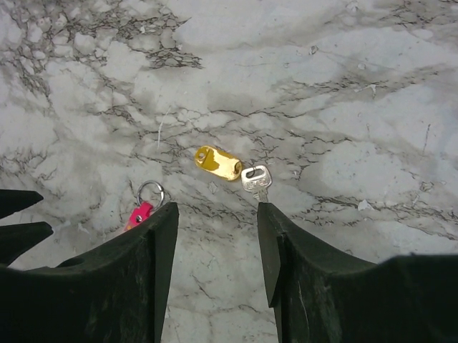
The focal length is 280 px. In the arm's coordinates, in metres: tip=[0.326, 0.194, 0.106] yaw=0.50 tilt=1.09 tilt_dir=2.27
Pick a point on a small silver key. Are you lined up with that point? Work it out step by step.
Small silver key: at (256, 185)
Spot straight below the gripper: (260, 211)
Gap right in the picture ≈ -0.002 m
Gap up in the picture ≈ 0.022 m
Picture right, in the arm's axes = (cos(yaw), sin(yaw)) = (cos(0.50), sin(0.50)) = (0.878, 0.479)
Picture up, in the arm's axes = (-sin(yaw), cos(yaw)) = (-0.479, 0.878)
Move = gap right * picture right + gap up * picture up = -0.002 * (0.878, 0.479) + 0.022 * (-0.479, 0.878) = (-0.012, 0.018) m
Goal = tip + move = (0.326, 0.194) + (-0.012, 0.018) = (0.314, 0.212) m
Distance to move = sqrt((-0.012)^2 + 0.018^2) = 0.022 m
Lined up (within 0.02 m)? 0.022 >= 0.02, so no
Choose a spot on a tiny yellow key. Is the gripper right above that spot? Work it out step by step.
Tiny yellow key: at (215, 161)
Spot straight below the gripper: (260, 211)
Gap right in the picture ≈ -0.037 m
Gap up in the picture ≈ 0.044 m
Picture right, in the arm's axes = (cos(yaw), sin(yaw)) = (cos(0.50), sin(0.50)) = (0.878, 0.479)
Picture up, in the arm's axes = (-sin(yaw), cos(yaw)) = (-0.479, 0.878)
Move = gap right * picture right + gap up * picture up = -0.037 * (0.878, 0.479) + 0.044 * (-0.479, 0.878) = (-0.054, 0.021) m
Goal = tip + move = (0.326, 0.194) + (-0.054, 0.021) = (0.272, 0.215) m
Distance to move = sqrt((-0.054)^2 + 0.021^2) = 0.058 m
Lined up (within 0.02 m)? 0.058 >= 0.02, so no
